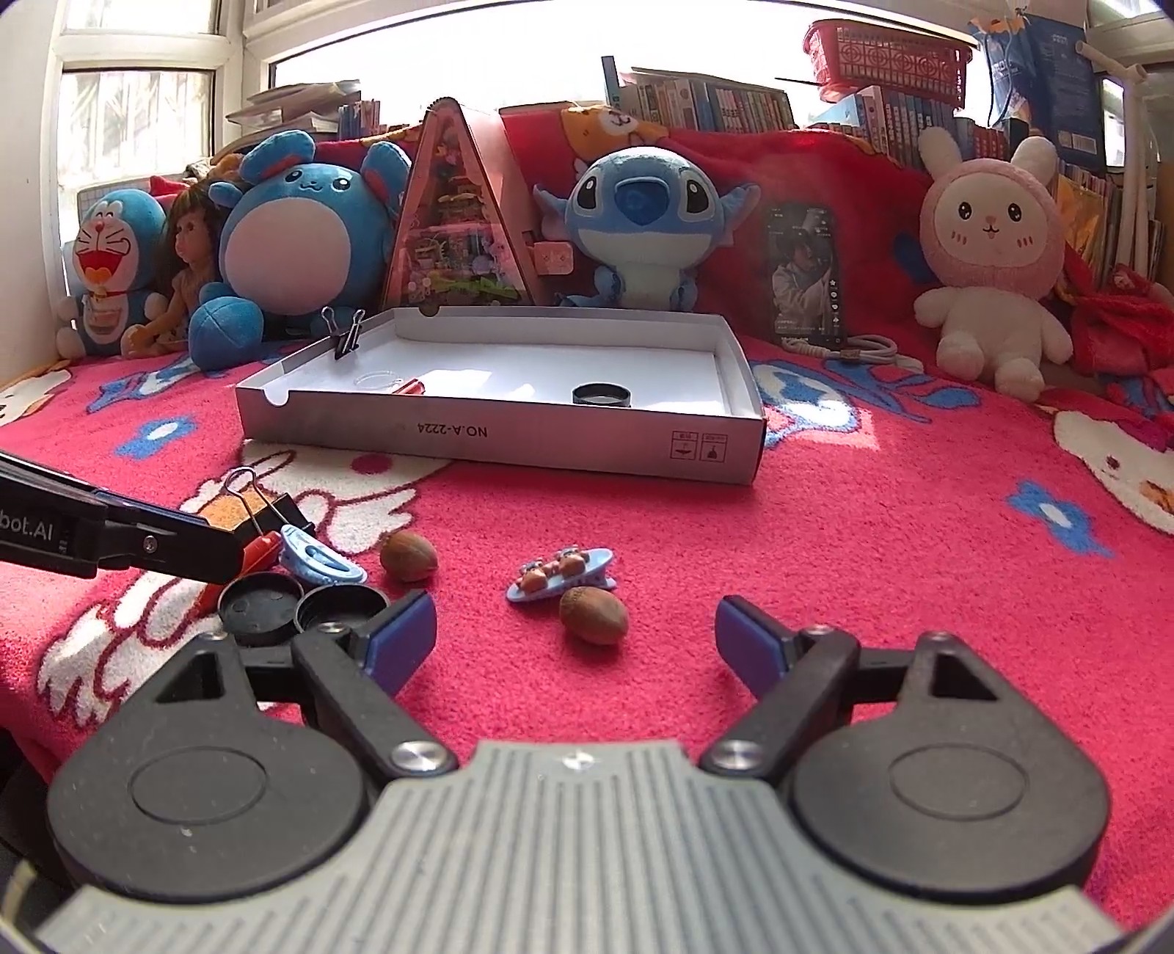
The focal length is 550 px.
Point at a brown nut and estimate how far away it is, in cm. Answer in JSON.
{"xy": [593, 614], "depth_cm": 16.5}
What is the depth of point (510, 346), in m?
0.47
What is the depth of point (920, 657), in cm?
7.5
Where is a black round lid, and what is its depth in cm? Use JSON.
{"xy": [258, 604], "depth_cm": 16.8}
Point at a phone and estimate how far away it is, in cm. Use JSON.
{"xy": [800, 233], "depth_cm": 50.4}
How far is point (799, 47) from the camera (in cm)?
56.4
